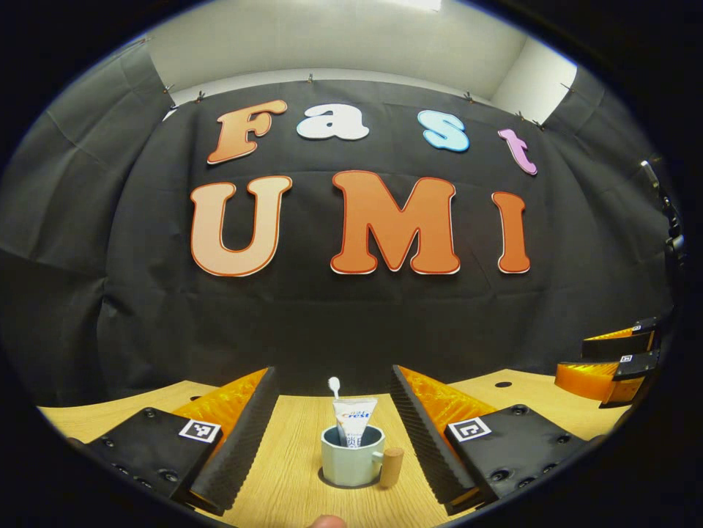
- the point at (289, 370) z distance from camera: 57.9 centimetres
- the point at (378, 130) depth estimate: 68.6 centimetres
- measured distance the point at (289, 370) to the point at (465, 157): 99.3 centimetres
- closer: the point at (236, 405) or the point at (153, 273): The point at (236, 405)
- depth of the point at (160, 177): 57.1 centimetres
